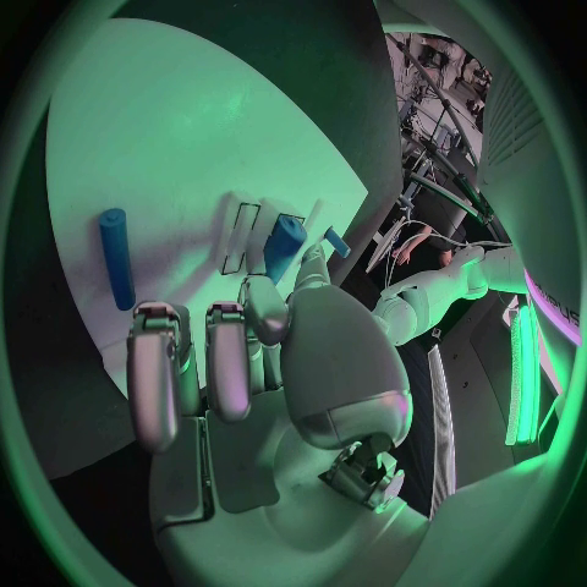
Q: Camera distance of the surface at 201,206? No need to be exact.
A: 10 cm
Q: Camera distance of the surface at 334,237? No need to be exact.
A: 24 cm
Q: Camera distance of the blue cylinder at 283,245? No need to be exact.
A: 13 cm
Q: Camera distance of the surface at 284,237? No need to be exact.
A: 13 cm
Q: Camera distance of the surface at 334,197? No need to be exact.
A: 21 cm
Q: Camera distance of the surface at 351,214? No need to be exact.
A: 29 cm
